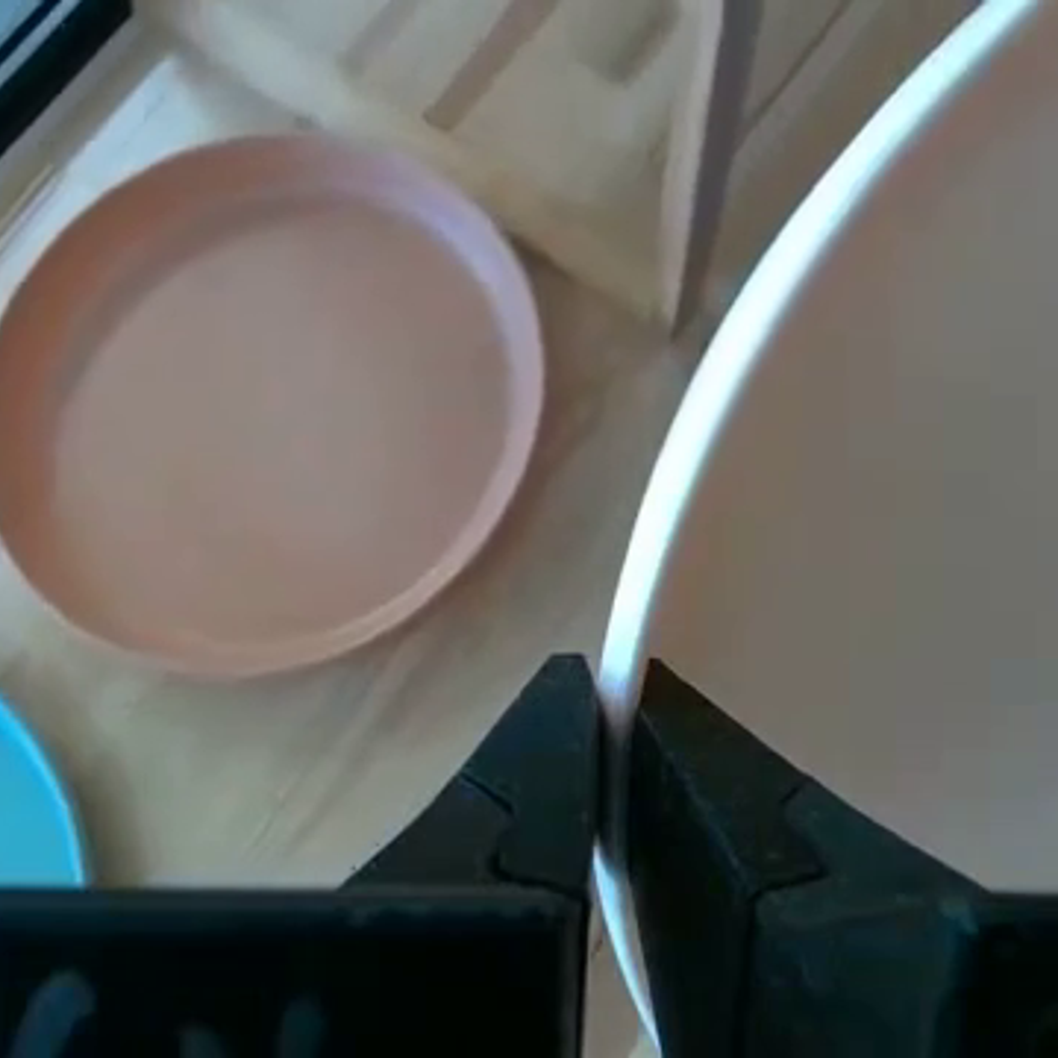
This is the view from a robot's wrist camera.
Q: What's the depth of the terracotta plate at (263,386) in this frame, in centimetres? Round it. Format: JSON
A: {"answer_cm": 32}
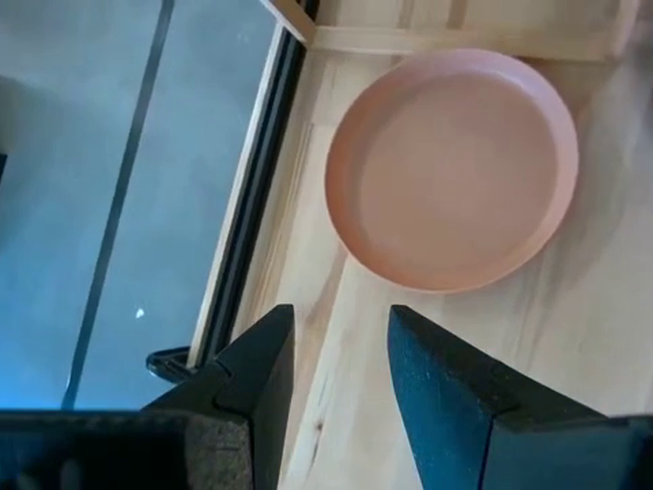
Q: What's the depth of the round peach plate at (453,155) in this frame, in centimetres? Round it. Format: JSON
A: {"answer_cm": 34}
